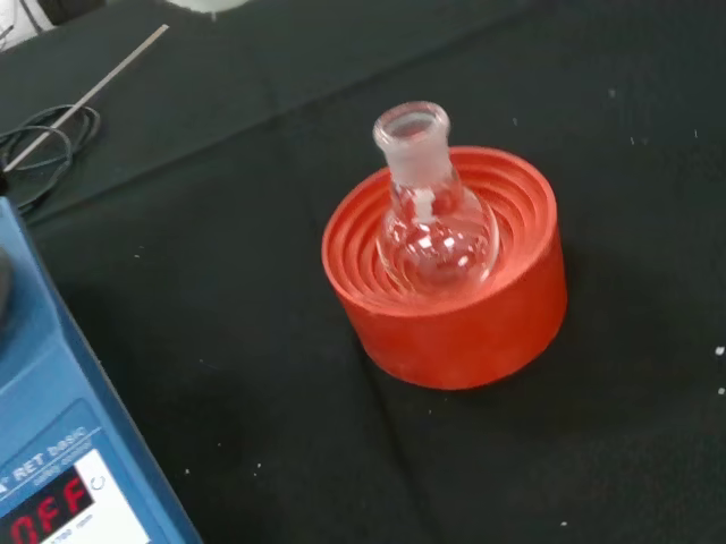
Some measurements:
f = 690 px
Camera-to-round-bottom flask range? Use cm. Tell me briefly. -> About 26.6 centimeters.
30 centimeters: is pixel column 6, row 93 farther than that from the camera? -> yes
